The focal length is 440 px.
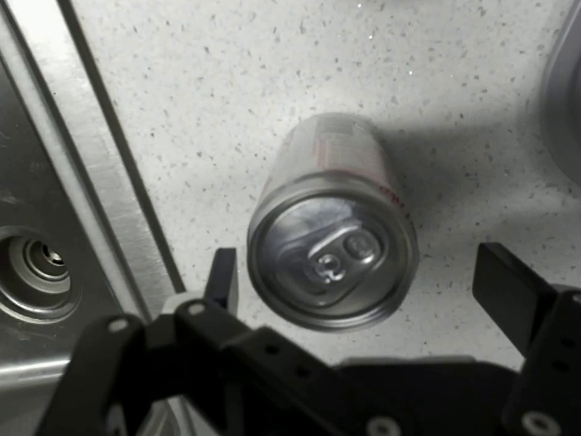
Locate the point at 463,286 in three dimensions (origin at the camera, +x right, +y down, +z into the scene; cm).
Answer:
(10.0, 4.0, 26.1)

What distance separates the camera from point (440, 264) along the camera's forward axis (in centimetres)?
25.6

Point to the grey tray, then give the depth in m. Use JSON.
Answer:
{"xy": [563, 127], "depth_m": 0.203}

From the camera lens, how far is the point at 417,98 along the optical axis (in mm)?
219

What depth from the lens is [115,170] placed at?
0.243 m

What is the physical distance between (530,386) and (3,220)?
472 millimetres

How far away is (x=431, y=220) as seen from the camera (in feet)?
0.806

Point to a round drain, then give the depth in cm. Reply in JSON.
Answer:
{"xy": [27, 275], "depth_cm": 48.4}

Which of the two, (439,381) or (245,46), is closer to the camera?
(439,381)

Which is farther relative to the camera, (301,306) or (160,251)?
(160,251)

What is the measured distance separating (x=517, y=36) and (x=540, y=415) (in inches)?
7.32

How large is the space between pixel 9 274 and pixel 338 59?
443 mm

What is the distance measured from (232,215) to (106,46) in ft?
0.357

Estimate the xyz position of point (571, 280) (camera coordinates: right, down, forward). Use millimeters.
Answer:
(157, 35, 254)

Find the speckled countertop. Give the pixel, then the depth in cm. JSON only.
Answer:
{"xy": [196, 109], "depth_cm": 22.8}

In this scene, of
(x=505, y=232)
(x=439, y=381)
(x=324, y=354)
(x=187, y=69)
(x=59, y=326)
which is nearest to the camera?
(x=439, y=381)

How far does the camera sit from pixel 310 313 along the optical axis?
5.83 inches

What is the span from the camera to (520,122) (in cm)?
22.1

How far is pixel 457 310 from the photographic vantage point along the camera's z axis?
0.269m

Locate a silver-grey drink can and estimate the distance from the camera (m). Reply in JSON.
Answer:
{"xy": [332, 227], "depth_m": 0.136}

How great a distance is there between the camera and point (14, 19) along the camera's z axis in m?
0.216
